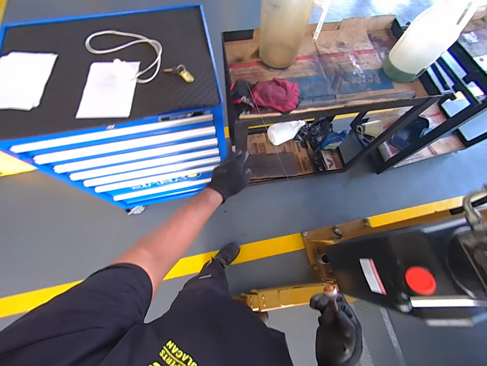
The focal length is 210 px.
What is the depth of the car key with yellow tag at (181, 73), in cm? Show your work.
Endpoints: (164, 68), (193, 81)
Physical size ≈ 9.6 cm
Apparent size = √((193 − 164)² + (81 − 68)²) = 32 px
Distance = focal length × physical size ÷ apparent size = 210 × 9.6 ÷ 32 = 63.0 cm
